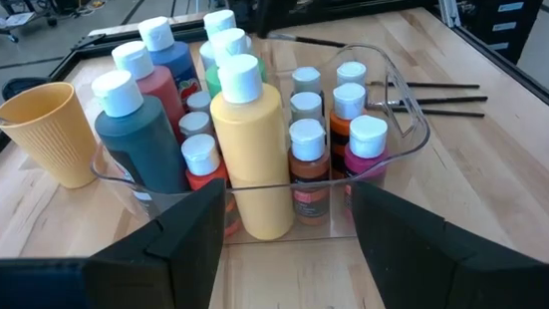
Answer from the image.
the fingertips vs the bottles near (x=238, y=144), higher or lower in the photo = lower
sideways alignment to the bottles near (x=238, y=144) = left by 2.5 cm
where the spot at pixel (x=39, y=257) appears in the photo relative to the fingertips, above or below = below
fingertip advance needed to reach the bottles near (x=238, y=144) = 10.4 cm
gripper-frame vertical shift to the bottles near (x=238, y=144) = down by 2.3 cm
